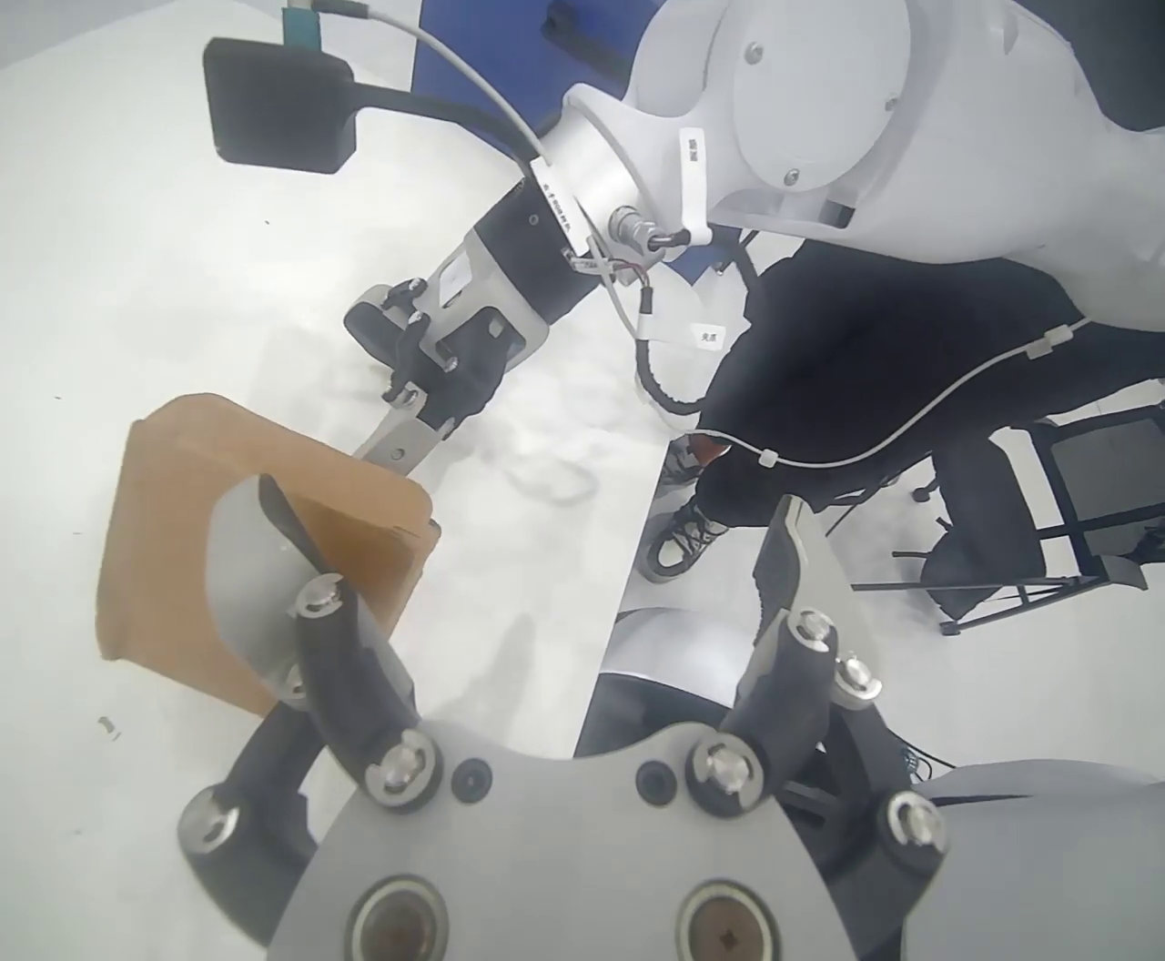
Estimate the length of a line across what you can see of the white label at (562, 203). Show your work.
Actual size ≈ 3.6 cm
Edge pixels: (538, 157), (588, 251)
Size in the image = sqrt((588 - 538)^2 + (251 - 157)^2) = 106 px
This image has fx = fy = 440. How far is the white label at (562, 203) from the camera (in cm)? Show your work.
Depth = focal length * actual size / size in the image = 440 * 3.6 / 106 = 14.9 cm
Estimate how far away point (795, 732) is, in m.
0.06
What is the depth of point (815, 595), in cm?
9.2
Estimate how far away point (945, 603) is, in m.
1.45
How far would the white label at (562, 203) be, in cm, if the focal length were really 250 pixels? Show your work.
Depth = focal length * actual size / size in the image = 250 * 3.6 / 106 = 8.5 cm
